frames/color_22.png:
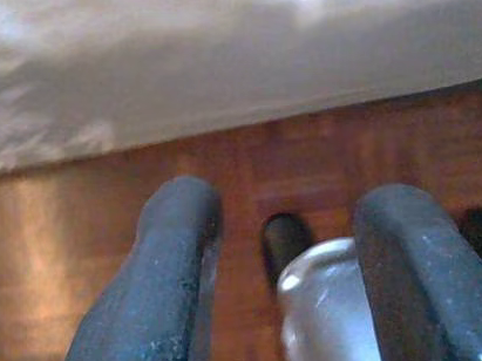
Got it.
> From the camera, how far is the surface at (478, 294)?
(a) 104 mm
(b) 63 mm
b
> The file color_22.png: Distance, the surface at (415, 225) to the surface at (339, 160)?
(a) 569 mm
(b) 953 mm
a
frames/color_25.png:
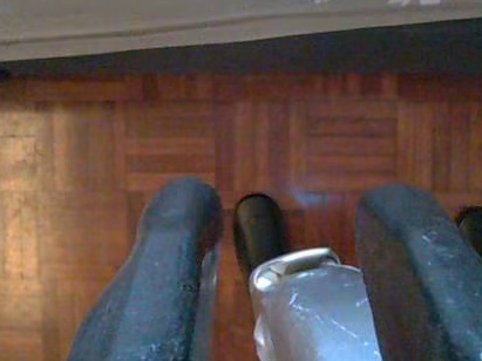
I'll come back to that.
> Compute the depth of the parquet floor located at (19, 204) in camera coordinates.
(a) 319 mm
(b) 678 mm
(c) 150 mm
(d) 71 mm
b
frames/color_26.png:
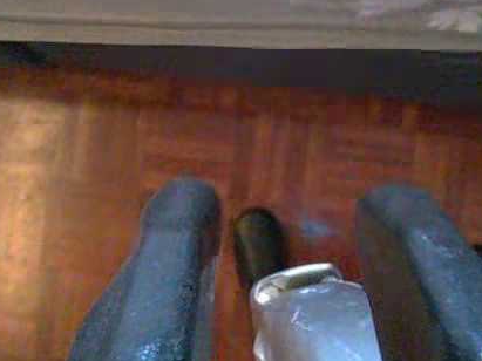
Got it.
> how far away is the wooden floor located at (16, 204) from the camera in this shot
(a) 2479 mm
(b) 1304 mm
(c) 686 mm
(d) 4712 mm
c
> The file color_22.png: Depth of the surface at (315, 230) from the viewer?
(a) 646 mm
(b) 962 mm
a
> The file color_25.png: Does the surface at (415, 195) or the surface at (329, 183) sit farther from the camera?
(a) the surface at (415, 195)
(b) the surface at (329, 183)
b
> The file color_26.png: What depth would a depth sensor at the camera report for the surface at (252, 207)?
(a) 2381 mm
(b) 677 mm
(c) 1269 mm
b
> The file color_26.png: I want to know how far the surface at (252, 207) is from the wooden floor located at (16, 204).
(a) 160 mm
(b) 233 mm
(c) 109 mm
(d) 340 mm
d
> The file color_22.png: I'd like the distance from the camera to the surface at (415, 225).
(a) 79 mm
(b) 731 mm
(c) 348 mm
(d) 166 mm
a
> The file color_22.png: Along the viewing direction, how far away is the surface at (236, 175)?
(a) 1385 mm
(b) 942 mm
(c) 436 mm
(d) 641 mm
d
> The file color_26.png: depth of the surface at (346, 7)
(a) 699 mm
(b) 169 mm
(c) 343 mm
c
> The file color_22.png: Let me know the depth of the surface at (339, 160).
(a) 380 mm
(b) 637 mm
b
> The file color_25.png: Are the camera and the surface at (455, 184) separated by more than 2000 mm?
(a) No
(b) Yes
a
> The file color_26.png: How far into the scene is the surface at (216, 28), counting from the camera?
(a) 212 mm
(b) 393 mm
b
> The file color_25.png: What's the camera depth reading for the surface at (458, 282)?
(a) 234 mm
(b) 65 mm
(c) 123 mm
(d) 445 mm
b
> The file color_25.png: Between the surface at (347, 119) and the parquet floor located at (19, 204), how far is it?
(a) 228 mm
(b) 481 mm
b
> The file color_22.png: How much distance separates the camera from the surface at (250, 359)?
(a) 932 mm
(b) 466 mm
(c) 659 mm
c
